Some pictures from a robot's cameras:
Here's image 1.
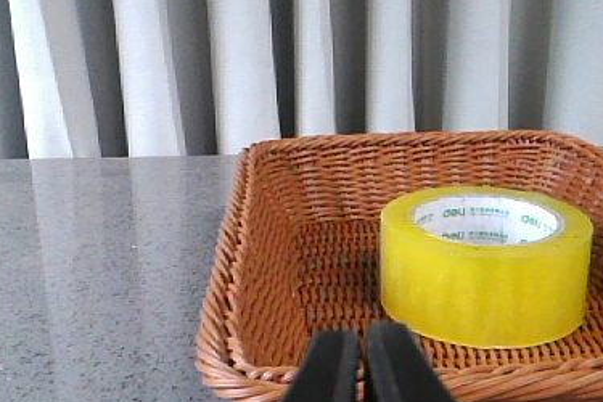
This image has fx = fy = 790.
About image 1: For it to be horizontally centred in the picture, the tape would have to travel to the left.
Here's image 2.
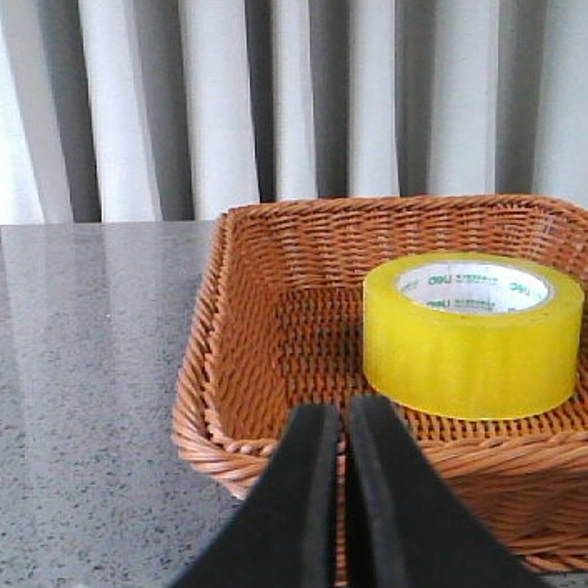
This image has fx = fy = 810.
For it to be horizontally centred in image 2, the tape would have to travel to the left.
